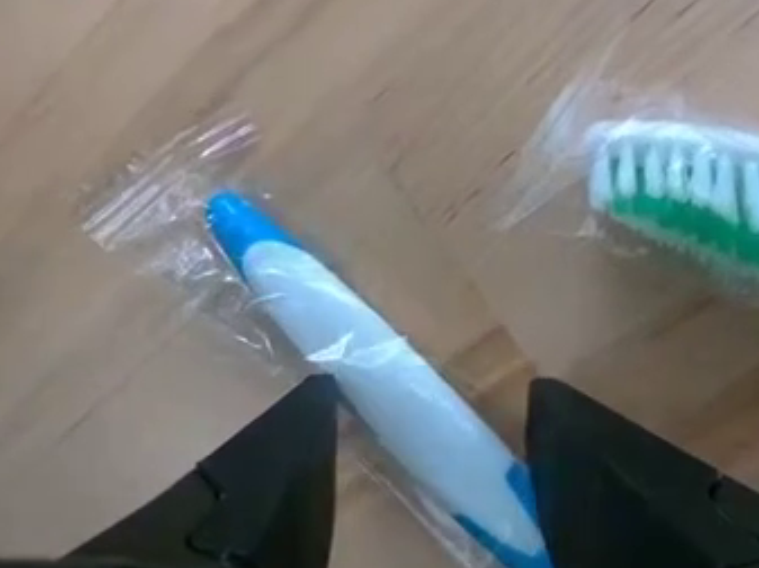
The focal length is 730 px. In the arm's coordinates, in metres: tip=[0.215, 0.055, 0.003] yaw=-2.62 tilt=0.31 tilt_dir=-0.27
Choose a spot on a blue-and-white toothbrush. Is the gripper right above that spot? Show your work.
Blue-and-white toothbrush: at (356, 366)
Going straight down, the gripper lands at: (428, 418)
Gap right in the image ~ -0.010 m
Gap up in the image ~ 0.008 m
Image right, in the arm's axes = (cos(yaw), sin(yaw)) = (cos(-2.62), sin(-2.62)) = (-0.867, -0.498)
Image up, in the arm's axes = (-sin(yaw), cos(yaw)) = (0.498, -0.867)
Move = gap right * image right + gap up * image up = -0.010 * (-0.867, -0.498) + 0.008 * (0.498, -0.867) = (0.013, -0.002) m
Goal = tip + move = (0.215, 0.055) + (0.013, -0.002) = (0.228, 0.053) m
Distance to move = sqrt(0.013**2 + (-0.002)**2) = 0.013 m
Lined up (within 0.02 m)? 0.013 < 0.02, so yes
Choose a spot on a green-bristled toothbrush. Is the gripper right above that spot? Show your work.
Green-bristled toothbrush: at (742, 213)
Going straight down, the gripper lands at: (428, 418)
Gap right in the image ~ 0.039 m
Gap up in the image ~ 0.030 m
Image right, in the arm's axes = (cos(yaw), sin(yaw)) = (cos(-2.62), sin(-2.62)) = (-0.867, -0.498)
Image up, in the arm's axes = (-sin(yaw), cos(yaw)) = (0.498, -0.867)
Move = gap right * image right + gap up * image up = 0.039 * (-0.867, -0.498) + 0.030 * (0.498, -0.867) = (-0.019, -0.045) m
Goal = tip + move = (0.215, 0.055) + (-0.019, -0.045) = (0.196, 0.010) m
Distance to move = sqrt((-0.019)**2 + (-0.045)**2) = 0.049 m
Lined up (within 0.02 m)? 0.049 >= 0.02, so no
